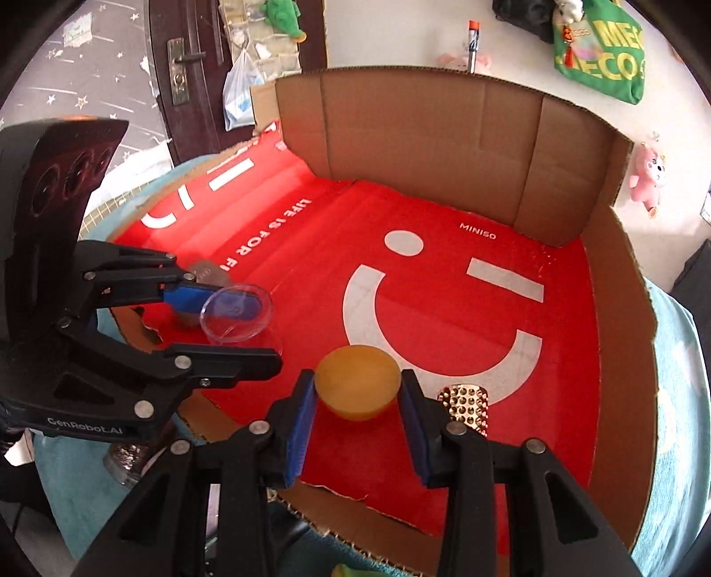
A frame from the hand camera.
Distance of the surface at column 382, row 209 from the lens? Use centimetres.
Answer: 24.5 centimetres
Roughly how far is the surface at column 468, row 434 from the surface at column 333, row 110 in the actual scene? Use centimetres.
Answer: 29.6 centimetres
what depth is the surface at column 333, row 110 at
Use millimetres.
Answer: 229 millimetres
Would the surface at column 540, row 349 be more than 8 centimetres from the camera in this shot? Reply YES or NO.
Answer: YES
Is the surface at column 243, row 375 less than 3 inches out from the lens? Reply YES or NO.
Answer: NO
